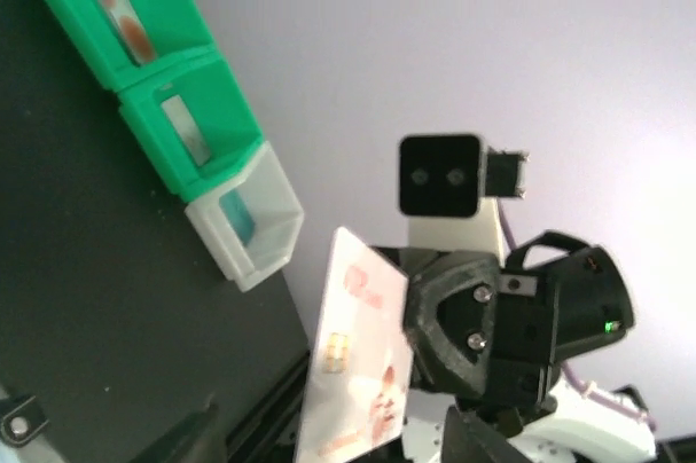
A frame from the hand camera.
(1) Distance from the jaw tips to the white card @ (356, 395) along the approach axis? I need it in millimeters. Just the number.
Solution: 15
